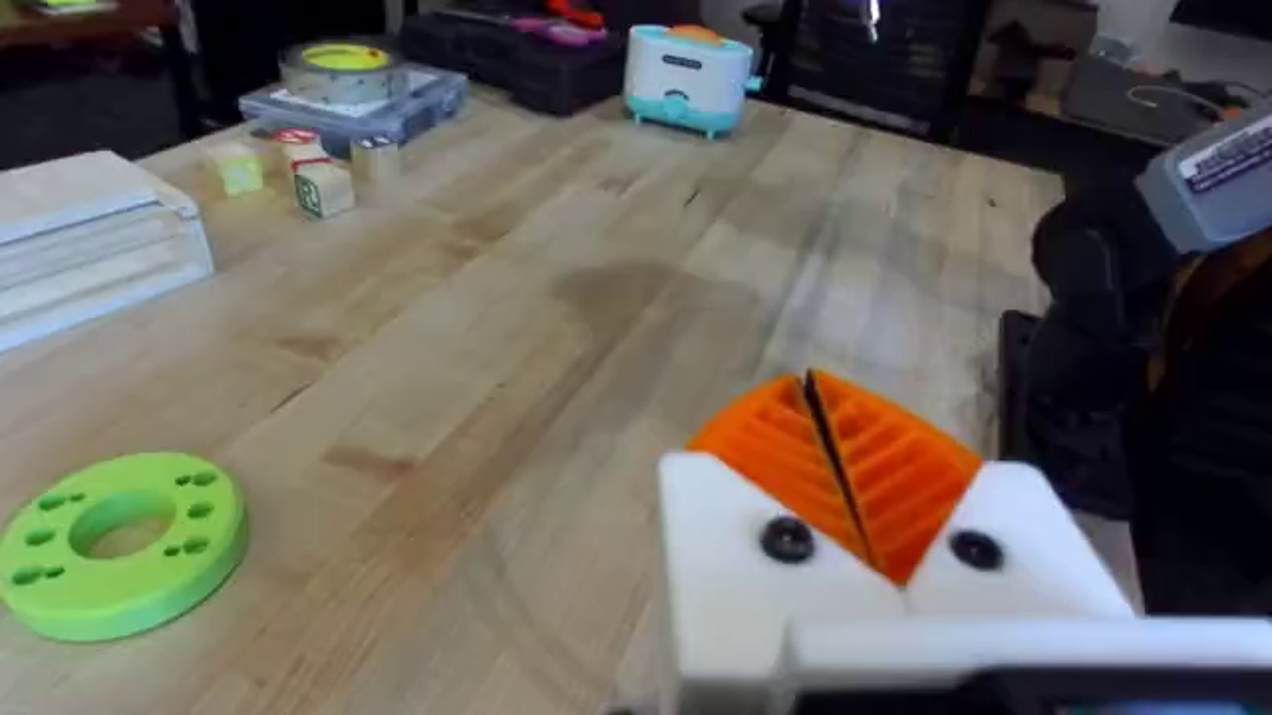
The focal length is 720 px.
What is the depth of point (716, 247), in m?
0.604
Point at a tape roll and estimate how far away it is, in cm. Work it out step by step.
Position in the image: (338, 72)
Edges: (281, 73), (404, 73)
Span in the image = 404 - 281 = 123 px
Physical span ≈ 10.8 cm
Distance = focal length × physical span / span in the image = 720 × 10.8 / 123 = 63.2 cm
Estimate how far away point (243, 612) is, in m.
0.299
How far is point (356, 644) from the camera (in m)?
0.294
